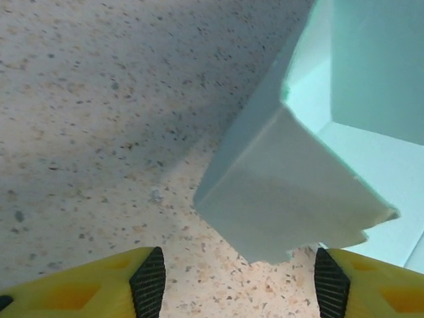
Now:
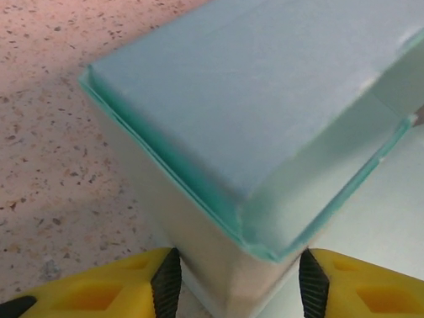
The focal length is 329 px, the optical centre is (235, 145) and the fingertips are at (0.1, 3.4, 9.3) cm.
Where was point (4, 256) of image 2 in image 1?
[125, 181]
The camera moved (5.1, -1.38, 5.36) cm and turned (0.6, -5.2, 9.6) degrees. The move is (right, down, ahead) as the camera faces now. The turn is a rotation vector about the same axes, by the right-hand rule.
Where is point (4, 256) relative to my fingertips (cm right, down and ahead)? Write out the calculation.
Match in image 1: (125, 181)
Lens distortion: small
Without the rotation = (125, 181) rotated by (-0.6, 5.2, -9.6) degrees = (165, 199)
Parallax in x = 165 - 4 = 161 px
Pixels from centre = 165 - 235 = -70 px
Depth = (focal length * move right - pixels from centre * move ahead) / parallax = (329 * 5.1 - (-70) * 5.36) / 161 = (1677.9 - (-375.2)) / 161 = 2053.1 / 161 = 12.8 cm
Right of the camera = (x - centre x) * depth / focal length = (4 - 235) * 12.8 / 329 = -9.0 cm
Down from the camera = (y - centre y) * depth / focal length = (256 - 145) * 12.8 / 329 = 4.3 cm
Offset = (right, down, depth) - fingertips = (-9.0, 4.3, 12.8) - (0.1, 3.4, 9.3) = (-9.1, 0.9, 3.5) cm
Between the fingers? no
